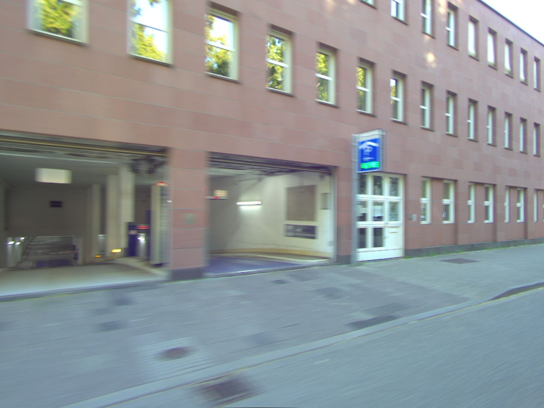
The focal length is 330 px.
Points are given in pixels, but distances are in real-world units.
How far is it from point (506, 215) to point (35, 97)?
56.4 ft

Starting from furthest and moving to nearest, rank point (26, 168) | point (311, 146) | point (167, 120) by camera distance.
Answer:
point (26, 168) → point (311, 146) → point (167, 120)

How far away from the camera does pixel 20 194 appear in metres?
21.8

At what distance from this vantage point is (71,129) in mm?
5443

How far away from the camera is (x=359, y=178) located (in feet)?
40.9

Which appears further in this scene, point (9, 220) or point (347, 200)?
point (9, 220)

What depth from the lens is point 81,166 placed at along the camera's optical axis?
12.2 m

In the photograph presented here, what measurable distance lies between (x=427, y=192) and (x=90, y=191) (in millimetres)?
17285

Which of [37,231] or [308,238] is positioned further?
[37,231]

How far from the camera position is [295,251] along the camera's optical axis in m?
10.5

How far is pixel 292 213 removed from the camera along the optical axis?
10.7 meters

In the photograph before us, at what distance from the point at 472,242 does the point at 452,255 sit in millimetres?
2877

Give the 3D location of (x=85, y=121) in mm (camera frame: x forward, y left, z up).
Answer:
(5565, 3144, 1337)

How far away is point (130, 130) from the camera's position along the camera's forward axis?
235 inches

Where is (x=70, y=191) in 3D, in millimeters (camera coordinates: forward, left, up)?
(23511, 14421, 839)

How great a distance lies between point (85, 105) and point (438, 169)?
10823 millimetres

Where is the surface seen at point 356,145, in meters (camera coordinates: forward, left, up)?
(8.78, -2.19, 1.47)

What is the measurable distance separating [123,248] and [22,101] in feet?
23.8

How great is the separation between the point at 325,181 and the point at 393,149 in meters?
2.51

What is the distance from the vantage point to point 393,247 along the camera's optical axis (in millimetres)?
10555

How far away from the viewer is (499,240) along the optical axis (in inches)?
563

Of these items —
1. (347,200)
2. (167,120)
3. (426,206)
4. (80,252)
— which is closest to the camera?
(167,120)

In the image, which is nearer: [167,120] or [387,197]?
[167,120]
